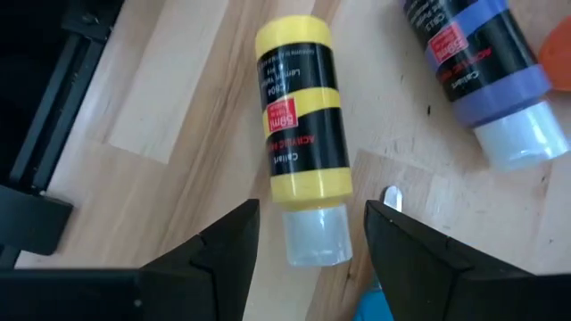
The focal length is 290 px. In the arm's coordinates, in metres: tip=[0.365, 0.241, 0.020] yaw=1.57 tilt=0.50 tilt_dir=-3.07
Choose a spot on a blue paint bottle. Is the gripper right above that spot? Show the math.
Blue paint bottle: at (483, 66)
Where the gripper would land: (313, 211)
Gap right in the image ≈ 0.067 m
Gap up in the image ≈ 0.056 m
Image right, in the arm's axes = (cos(yaw), sin(yaw)) = (cos(1.57), sin(1.57)) = (0.001, 1.000)
Image up, in the arm's axes = (-sin(yaw), cos(yaw)) = (-1.000, 0.001)
Move = gap right × image right + gap up × image up = 0.067 × (0.001, 1.000) + 0.056 × (-1.000, 0.001) = (-0.056, 0.067) m
Target = tip + move = (0.365, 0.241) + (-0.056, 0.067) = (0.309, 0.308) m
Distance to move = √((-0.056)² + 0.067²) = 0.087 m
Lined up (within 0.02 m)? 0.087 ≥ 0.02, so no
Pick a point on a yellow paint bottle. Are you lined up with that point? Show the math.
Yellow paint bottle: at (299, 125)
Where the gripper would land: (313, 211)
Gap right in the image ≈ -0.005 m
Gap up in the image ≈ 0.033 m
Image right, in the arm's axes = (cos(yaw), sin(yaw)) = (cos(1.57), sin(1.57)) = (0.001, 1.000)
Image up, in the arm's axes = (-sin(yaw), cos(yaw)) = (-1.000, 0.001)
Move = gap right × image right + gap up × image up = -0.005 × (0.001, 1.000) + 0.033 × (-1.000, 0.001) = (-0.033, -0.005) m
Target = tip + move = (0.365, 0.241) + (-0.033, -0.005) = (0.332, 0.236) m
Distance to move = √((-0.033)² + (-0.005)²) = 0.033 m
Lined up (within 0.02 m)? 0.033 ≥ 0.02, so no
